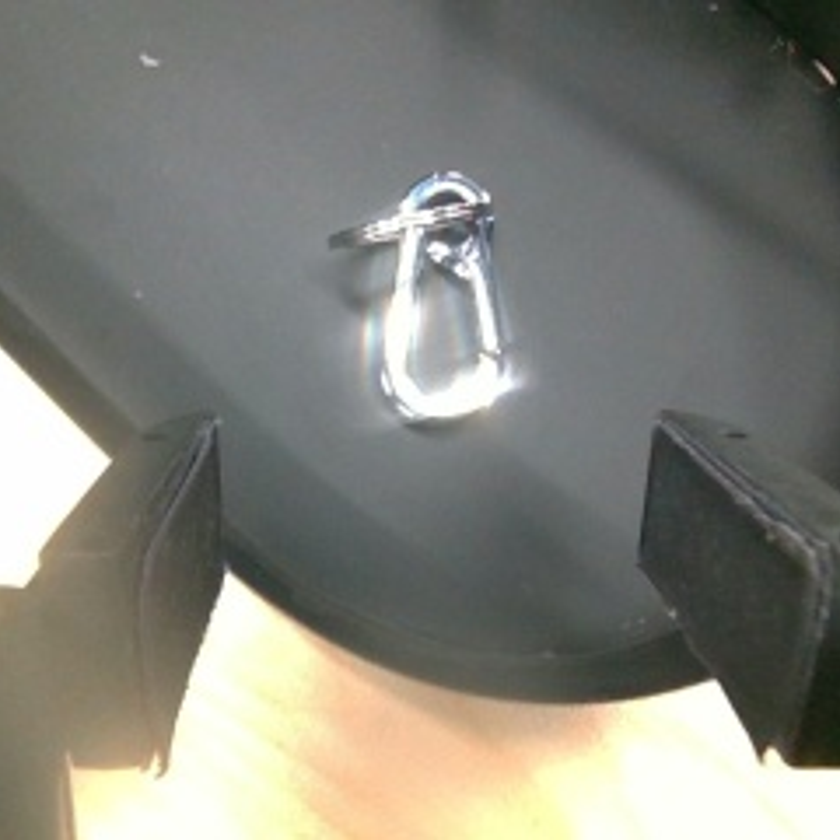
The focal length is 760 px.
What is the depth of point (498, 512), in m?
0.147
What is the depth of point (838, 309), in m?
0.147
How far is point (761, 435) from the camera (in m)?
0.146
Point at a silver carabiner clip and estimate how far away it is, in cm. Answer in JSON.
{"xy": [435, 229], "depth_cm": 15.4}
